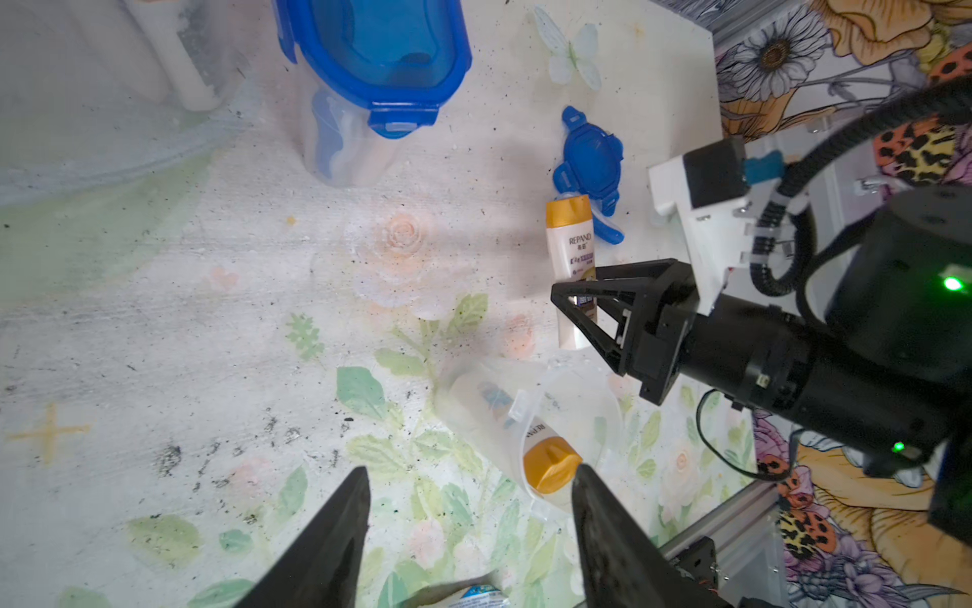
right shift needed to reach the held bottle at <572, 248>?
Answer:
Yep
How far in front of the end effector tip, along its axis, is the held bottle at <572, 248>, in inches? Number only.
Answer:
7.7
